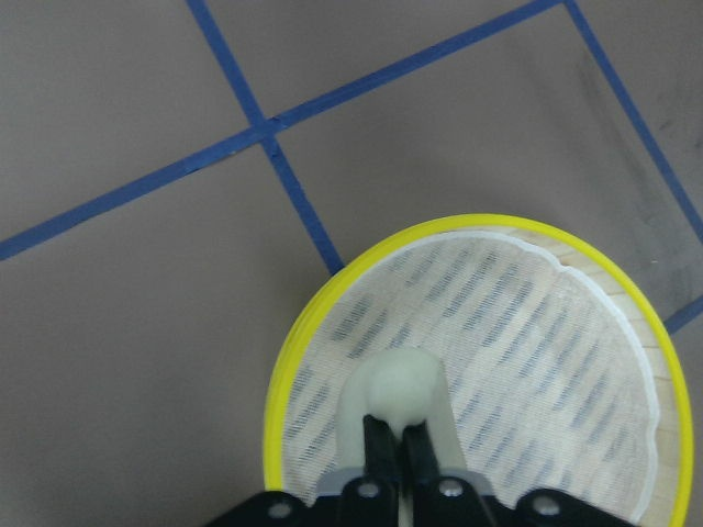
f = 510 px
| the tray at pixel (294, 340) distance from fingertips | 8 centimetres |
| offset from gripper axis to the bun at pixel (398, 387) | 0 centimetres right; 2 centimetres up |
